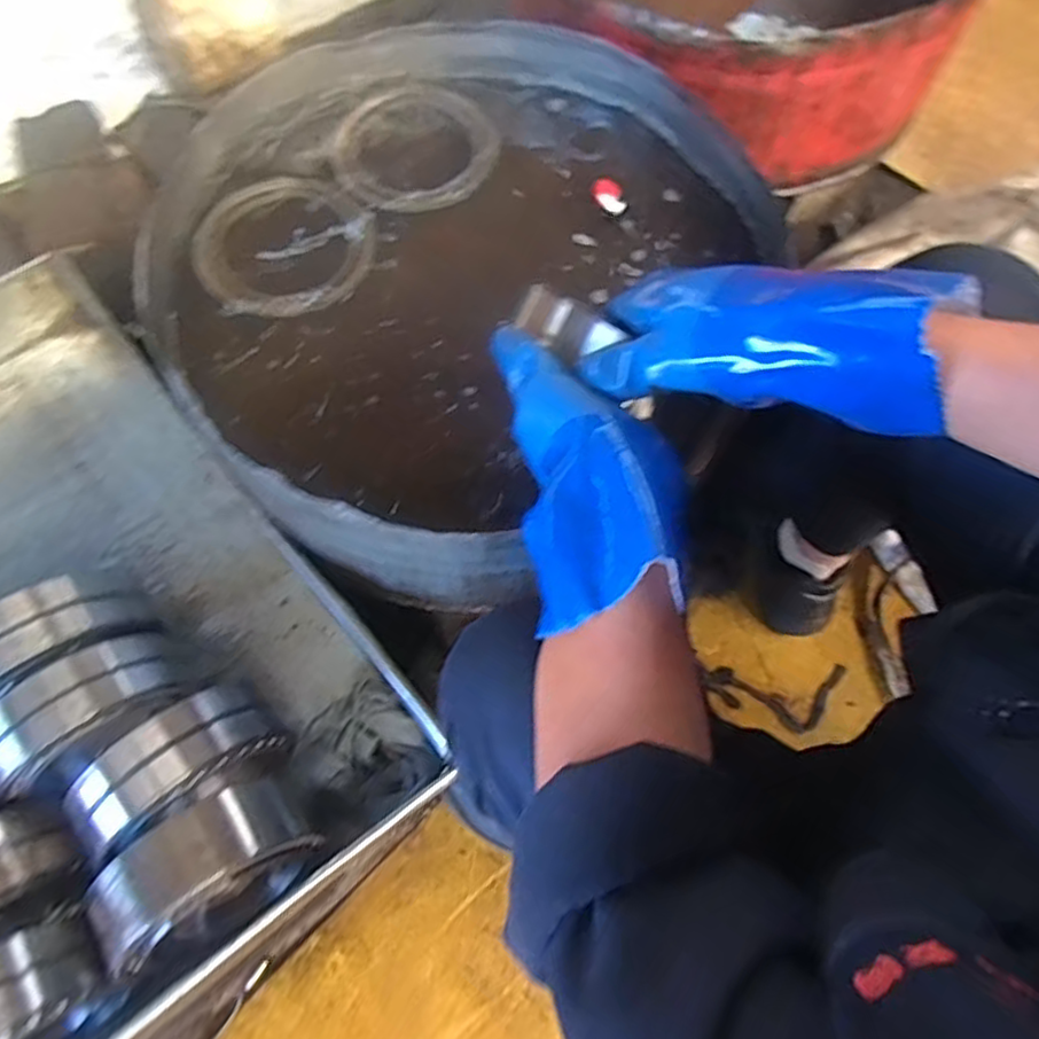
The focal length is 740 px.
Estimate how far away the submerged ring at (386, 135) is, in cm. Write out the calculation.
Opposite edges: (329, 150), (500, 150)
Actual span: about 17.8 cm
Span in the image = 500 - 329 = 171 px
Distance = focal length * actual span / span in the image = 740 * 17.8 / 171 = 77.0 cm
